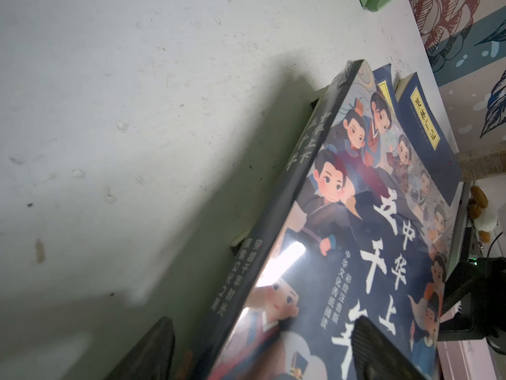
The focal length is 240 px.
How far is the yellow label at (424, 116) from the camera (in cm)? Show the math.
True size ≈ 9.1 cm
Opposite edges: (413, 92), (437, 145)
Apparent size = sqrt((437 - 413)^2 + (145 - 92)^2) = 58 px
Depth = focal length * true size / apparent size = 240 * 9.1 / 58 = 37.7 cm
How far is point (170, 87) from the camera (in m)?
0.129
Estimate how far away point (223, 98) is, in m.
0.150
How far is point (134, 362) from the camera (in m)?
0.070
